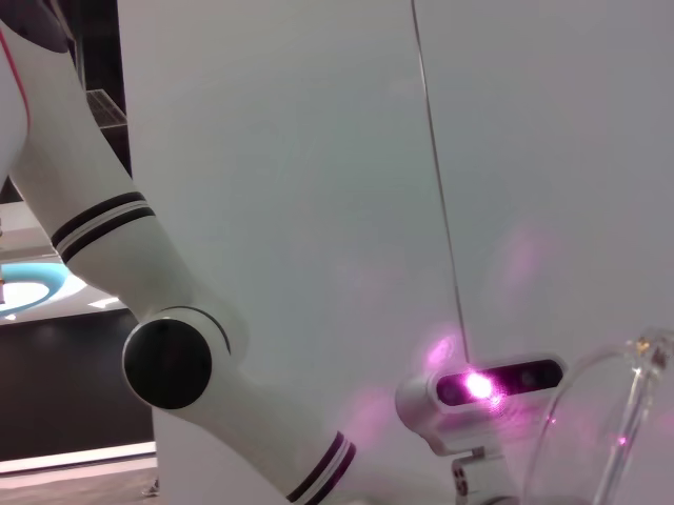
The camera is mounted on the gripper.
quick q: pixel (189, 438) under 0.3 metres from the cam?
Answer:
no
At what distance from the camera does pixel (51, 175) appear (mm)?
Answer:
406
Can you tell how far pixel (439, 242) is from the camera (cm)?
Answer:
79.7
